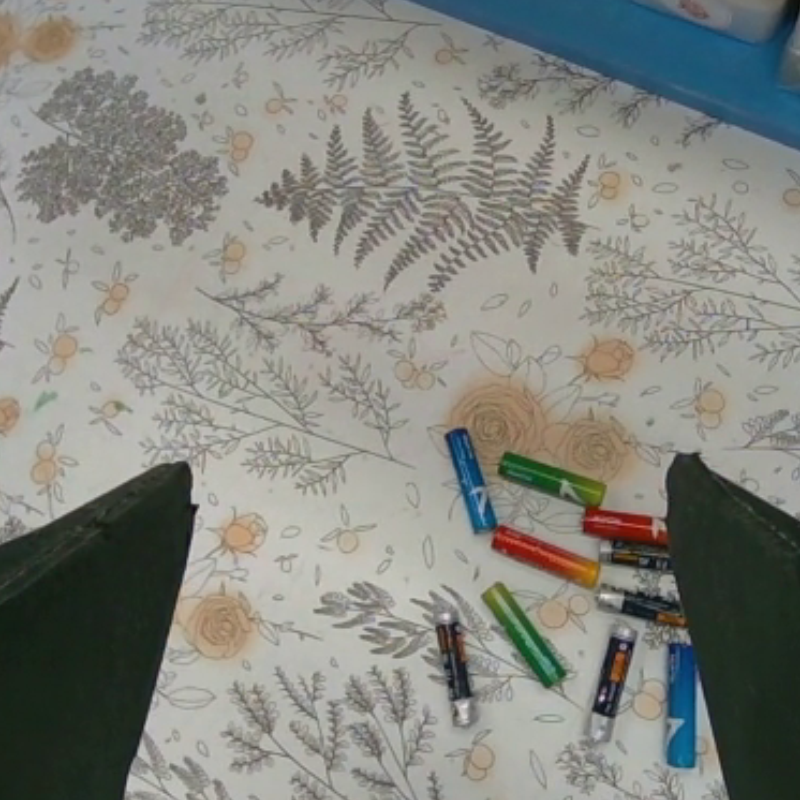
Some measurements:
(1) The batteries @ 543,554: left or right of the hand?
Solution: right
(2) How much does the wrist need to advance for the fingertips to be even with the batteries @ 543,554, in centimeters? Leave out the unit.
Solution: 7.6
